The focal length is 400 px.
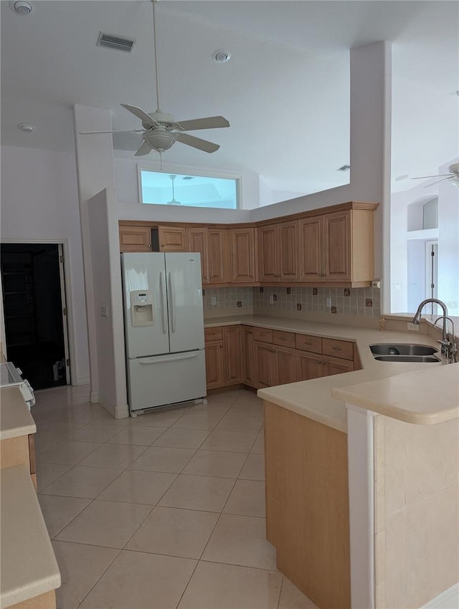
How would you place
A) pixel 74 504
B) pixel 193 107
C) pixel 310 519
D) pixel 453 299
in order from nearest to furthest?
pixel 310 519 < pixel 74 504 < pixel 193 107 < pixel 453 299

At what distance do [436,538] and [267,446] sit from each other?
0.78m

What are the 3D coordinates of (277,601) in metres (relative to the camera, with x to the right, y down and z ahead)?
(0.21, 1.33, 1.80)

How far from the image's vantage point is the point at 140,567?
2.05 metres

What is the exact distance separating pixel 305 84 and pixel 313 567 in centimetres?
442

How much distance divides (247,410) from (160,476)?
1.57m

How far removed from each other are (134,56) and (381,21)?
2.14m

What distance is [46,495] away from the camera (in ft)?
9.20

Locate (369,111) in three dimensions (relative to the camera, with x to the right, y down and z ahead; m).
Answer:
(1.37, -1.89, 3.93)

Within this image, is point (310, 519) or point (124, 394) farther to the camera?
point (124, 394)

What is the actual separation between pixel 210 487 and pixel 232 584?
917 mm

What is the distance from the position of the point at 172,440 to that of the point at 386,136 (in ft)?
11.5

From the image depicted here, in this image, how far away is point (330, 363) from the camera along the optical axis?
381cm

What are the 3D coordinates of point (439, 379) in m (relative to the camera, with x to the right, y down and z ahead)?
(0.77, 0.27, 1.47)

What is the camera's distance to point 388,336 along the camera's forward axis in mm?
3584

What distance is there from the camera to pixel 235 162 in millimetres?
6562

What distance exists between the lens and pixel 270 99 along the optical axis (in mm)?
4605

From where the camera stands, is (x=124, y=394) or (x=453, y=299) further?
(x=453, y=299)

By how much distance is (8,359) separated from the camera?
6691mm

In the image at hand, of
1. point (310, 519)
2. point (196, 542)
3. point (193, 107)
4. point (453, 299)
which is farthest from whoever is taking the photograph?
point (453, 299)

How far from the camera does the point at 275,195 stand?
27.6 ft

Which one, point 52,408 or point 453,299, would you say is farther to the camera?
point 453,299

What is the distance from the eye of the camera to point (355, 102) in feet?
13.2
